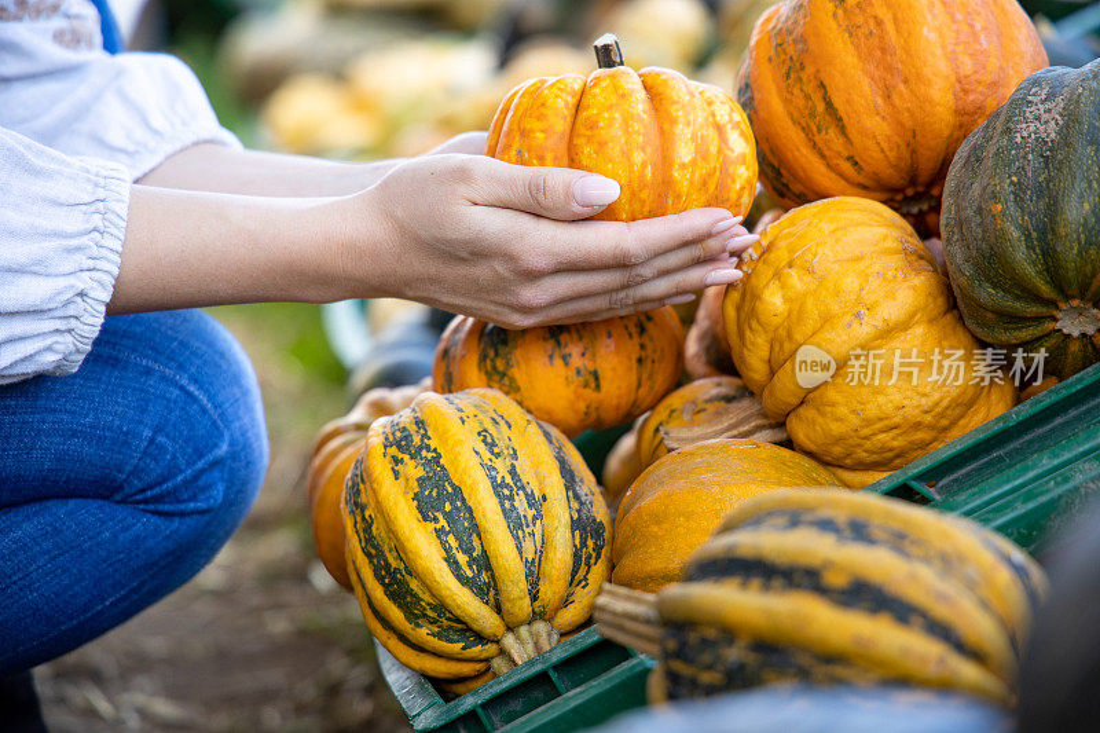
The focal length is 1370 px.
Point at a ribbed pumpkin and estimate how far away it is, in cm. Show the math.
Position in the image: (849, 600)
Opposite edges: (601, 620), (1042, 592)
Apparent span = √((1042 - 601)² + (620 - 592)²) = 442 px
Actual span ≈ 15.9 cm
Depth = focal length × actual span / apparent span = 1370 × 15.9 / 442 = 49.3 cm
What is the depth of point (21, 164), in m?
0.67
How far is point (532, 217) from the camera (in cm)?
69.6
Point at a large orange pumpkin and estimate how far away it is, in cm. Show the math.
Position in the image: (857, 338)
Opposite edges: (769, 228), (942, 443)
Apparent span = √((942 - 769)² + (443 - 228)²) = 276 px
Actual span ≈ 14.0 cm
Depth = focal length × actual span / apparent span = 1370 × 14.0 / 276 = 69.5 cm
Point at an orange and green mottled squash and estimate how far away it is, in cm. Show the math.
Position in the image: (473, 535)
Opposite edges: (451, 395), (495, 673)
Apparent span = √((495 - 451)² + (673 - 395)²) = 281 px
Actual span ≈ 13.9 cm
Depth = focal length × actual span / apparent span = 1370 × 13.9 / 281 = 67.8 cm
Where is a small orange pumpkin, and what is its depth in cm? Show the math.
Position in the image: (634, 136)
Opposite edges: (502, 106), (755, 164)
Apparent span = √((755 - 502)² + (164 - 106)²) = 260 px
Actual span ≈ 13.5 cm
Depth = focal length × actual span / apparent span = 1370 × 13.5 / 260 = 71.1 cm
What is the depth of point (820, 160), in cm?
76.7
